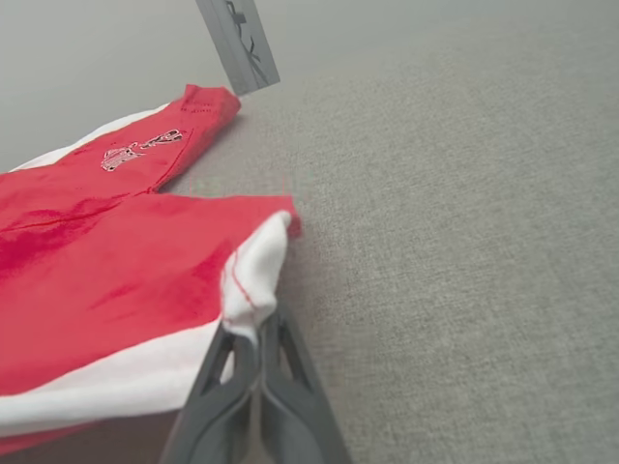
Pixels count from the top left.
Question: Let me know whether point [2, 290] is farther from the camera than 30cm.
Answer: No.

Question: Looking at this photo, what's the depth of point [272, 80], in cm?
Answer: That's 70.2cm.

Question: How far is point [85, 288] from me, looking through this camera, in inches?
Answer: Estimated at 7.4in.

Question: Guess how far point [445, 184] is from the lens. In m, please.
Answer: Its depth is about 0.211m.

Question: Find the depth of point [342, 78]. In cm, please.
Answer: The depth is 34.2cm.

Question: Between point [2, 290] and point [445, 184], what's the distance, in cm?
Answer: That's roughly 20.7cm.

